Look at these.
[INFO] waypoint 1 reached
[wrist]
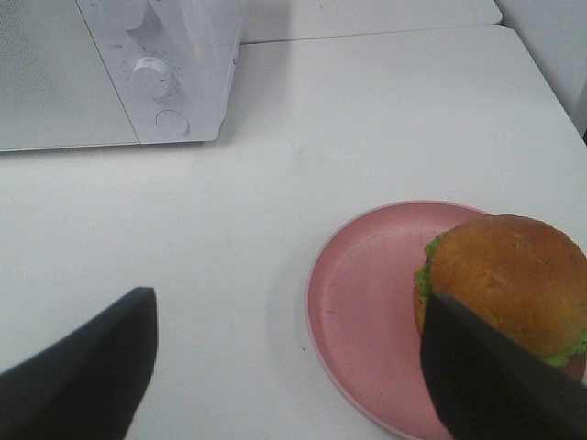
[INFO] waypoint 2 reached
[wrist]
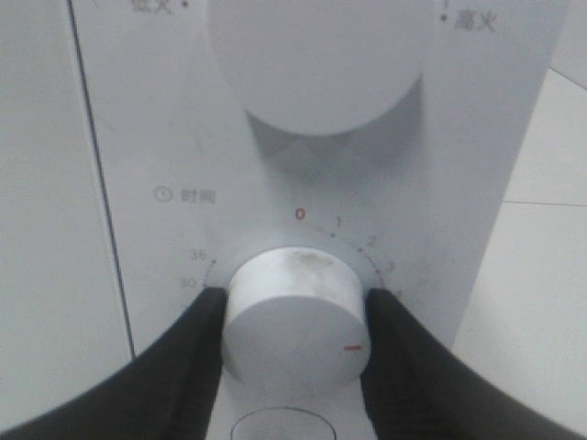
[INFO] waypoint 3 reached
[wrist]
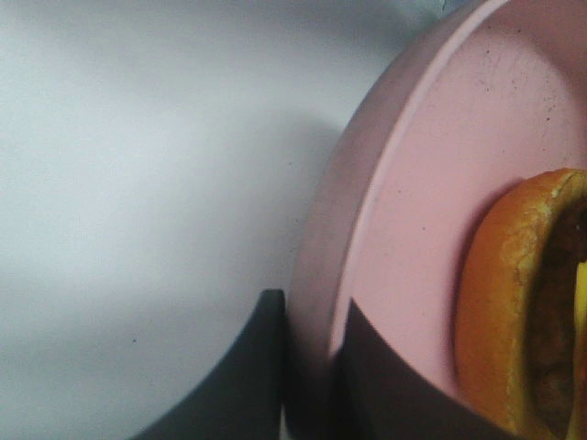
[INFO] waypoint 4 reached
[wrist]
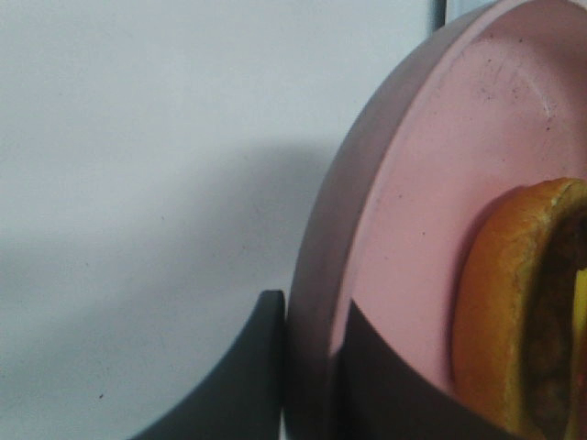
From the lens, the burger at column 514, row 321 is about 14.1 cm away.
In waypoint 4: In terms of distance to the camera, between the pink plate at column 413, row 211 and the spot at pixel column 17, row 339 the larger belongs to the spot at pixel column 17, row 339.
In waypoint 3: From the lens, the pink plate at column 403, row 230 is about 15.1 cm away.
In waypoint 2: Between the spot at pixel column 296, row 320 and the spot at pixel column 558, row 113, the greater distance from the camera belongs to the spot at pixel column 558, row 113.
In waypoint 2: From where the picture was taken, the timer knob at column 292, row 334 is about 10.5 cm away.
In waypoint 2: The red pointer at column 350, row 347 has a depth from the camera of 10.6 cm.
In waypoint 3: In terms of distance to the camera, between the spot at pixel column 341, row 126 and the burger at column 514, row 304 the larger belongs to the spot at pixel column 341, row 126.
